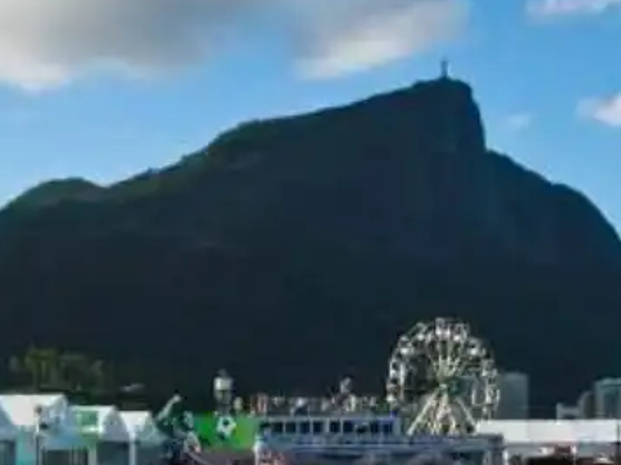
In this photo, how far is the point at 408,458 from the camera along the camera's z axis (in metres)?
31.4

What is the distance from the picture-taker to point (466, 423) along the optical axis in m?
50.2

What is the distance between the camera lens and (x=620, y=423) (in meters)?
65.0

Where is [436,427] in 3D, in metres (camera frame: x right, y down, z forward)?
(4.07, 6.31, 50.49)

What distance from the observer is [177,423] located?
223 ft

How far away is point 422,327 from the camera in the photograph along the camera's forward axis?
51.8m

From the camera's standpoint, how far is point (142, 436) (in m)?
64.9

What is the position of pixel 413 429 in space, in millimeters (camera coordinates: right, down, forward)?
(3303, 6310, 50067)

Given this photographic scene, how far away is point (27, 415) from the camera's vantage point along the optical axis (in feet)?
177

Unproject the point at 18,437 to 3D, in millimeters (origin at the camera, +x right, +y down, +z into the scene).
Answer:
(-8064, 5700, 43794)

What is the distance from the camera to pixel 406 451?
31.3 meters

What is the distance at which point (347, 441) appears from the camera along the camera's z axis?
31.6 m
